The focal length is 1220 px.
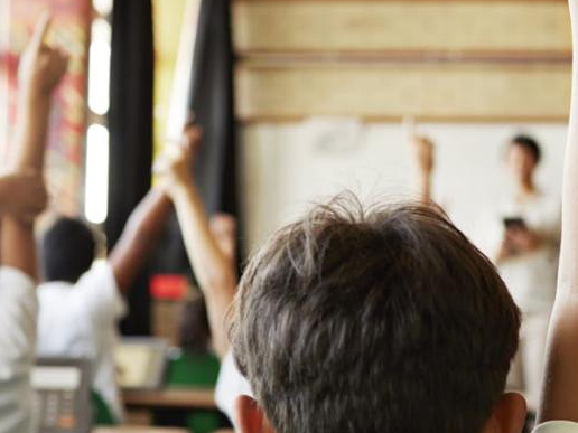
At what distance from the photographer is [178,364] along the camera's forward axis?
4.77 meters

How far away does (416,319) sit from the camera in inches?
31.1

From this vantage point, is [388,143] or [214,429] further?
[388,143]

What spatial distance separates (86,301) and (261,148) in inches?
158

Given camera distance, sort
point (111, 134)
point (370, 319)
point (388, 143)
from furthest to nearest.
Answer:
point (388, 143) → point (111, 134) → point (370, 319)

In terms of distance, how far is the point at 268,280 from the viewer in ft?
2.73

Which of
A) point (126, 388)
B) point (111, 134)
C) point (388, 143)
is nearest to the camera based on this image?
point (126, 388)

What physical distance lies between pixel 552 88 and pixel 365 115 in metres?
1.15

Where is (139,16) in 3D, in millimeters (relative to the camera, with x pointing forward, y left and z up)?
(5435, 662, 890)

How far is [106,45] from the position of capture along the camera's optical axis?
6230mm

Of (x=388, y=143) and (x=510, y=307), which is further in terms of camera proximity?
(x=388, y=143)

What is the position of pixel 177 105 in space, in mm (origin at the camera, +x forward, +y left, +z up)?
(7289, 661, 660)

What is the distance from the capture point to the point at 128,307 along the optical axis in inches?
211

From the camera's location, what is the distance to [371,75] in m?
7.51

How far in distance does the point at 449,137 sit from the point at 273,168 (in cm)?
110

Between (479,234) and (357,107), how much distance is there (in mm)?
1470

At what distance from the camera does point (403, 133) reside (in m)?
7.41

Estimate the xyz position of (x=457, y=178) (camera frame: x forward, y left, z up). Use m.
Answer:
(7.36, -1.02, 0.23)

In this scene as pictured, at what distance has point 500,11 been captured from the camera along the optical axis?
7.40m

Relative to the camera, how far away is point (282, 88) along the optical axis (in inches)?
298

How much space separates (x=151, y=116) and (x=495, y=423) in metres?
4.83

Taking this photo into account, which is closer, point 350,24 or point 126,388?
point 126,388

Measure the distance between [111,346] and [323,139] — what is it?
3.94 m
